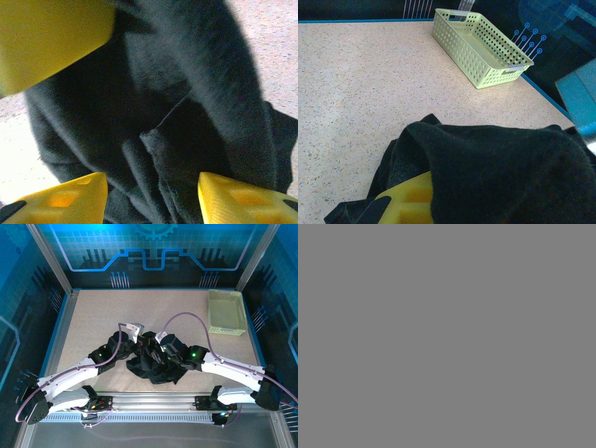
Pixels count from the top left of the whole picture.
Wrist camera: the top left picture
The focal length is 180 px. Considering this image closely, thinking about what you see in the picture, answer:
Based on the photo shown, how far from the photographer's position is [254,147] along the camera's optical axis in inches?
2.97

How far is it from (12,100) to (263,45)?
16.88 inches

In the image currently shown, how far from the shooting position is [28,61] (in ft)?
0.150

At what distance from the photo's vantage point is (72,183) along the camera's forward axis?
0.077m

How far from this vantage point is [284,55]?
297 mm

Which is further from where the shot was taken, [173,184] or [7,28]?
[173,184]

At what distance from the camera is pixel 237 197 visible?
7.1 centimetres

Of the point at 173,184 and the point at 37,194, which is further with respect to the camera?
the point at 173,184

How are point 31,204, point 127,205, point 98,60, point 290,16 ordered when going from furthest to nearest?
point 290,16 > point 127,205 > point 98,60 > point 31,204

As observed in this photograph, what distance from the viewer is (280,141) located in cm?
20.6

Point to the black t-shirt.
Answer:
(186,117)

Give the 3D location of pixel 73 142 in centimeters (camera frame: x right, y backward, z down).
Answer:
(-4.2, -10.0, 1.6)

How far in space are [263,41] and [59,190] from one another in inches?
14.35

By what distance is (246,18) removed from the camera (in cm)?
32.5

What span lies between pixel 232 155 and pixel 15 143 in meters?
0.308

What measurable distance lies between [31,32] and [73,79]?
1.82 inches

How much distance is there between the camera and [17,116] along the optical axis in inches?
11.29

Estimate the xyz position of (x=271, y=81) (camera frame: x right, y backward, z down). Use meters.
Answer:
(0.191, -0.284, -0.051)
